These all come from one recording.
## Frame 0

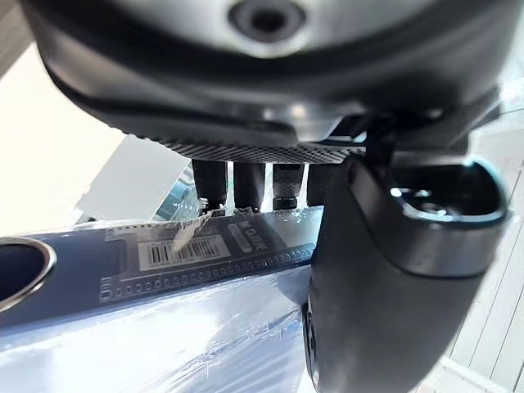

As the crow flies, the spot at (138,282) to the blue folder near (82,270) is 0.6 inches.
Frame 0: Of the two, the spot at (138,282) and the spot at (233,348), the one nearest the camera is the spot at (138,282).
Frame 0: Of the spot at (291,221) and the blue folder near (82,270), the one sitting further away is the spot at (291,221).
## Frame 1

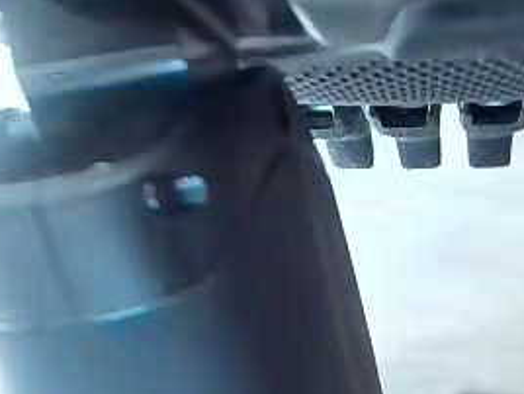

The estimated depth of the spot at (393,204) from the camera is 9.0 inches.
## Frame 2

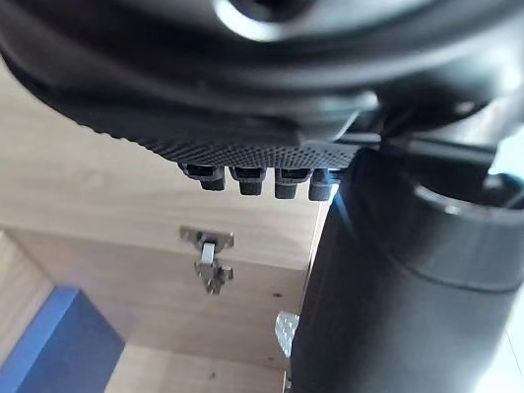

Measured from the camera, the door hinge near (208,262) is 12.3 inches away.
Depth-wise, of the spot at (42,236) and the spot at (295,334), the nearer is the spot at (295,334).
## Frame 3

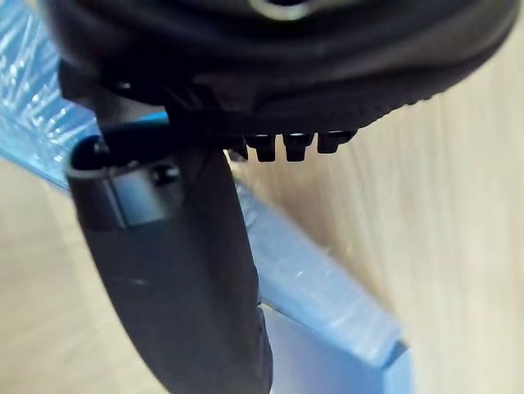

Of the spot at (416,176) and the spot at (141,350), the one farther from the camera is the spot at (416,176).
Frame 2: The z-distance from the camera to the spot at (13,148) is 11.3 inches.
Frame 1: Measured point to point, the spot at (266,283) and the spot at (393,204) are 6.9 inches apart.
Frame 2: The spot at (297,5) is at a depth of 1.6 inches.
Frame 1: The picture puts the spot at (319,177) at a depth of 2.7 inches.
